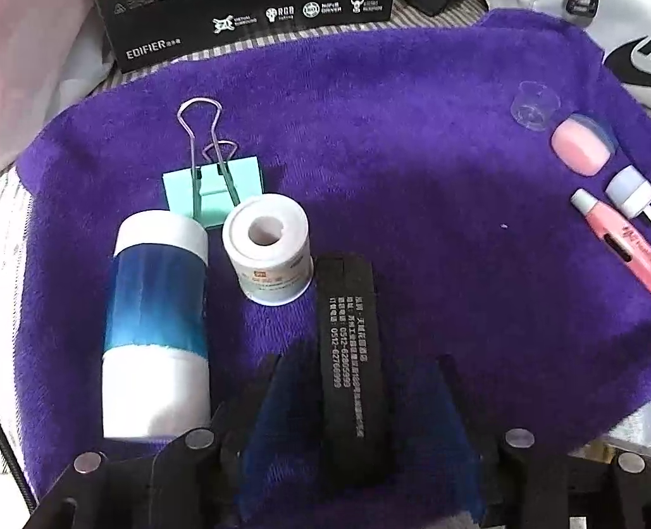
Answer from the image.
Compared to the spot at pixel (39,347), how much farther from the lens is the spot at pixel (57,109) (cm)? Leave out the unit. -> 9.2
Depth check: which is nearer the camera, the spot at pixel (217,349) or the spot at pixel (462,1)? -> spot at pixel (217,349)
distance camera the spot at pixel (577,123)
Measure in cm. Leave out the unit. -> 17.2
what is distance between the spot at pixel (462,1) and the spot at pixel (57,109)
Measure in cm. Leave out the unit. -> 34.6
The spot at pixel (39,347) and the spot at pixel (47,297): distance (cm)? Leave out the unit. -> 2.1
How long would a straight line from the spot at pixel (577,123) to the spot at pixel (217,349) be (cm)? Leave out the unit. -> 21.3
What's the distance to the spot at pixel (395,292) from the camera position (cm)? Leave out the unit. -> 14.7
